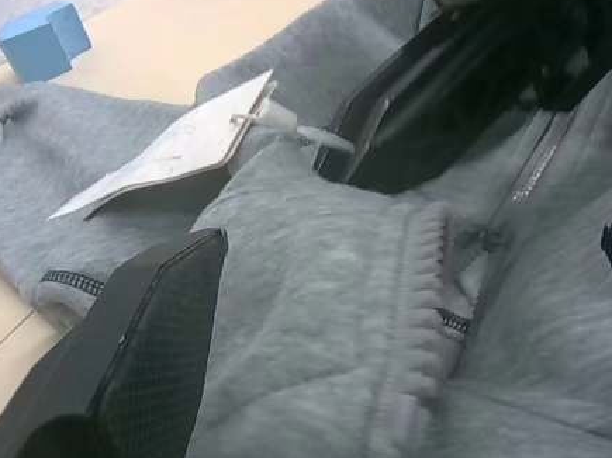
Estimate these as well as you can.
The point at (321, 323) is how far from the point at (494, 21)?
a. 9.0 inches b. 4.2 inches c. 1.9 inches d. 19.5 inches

b

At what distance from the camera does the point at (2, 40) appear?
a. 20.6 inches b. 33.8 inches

a

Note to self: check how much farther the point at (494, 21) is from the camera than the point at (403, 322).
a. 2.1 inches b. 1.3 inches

a

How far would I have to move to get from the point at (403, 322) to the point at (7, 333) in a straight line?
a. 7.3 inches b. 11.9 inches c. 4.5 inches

a

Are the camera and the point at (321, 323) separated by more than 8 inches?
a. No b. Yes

a

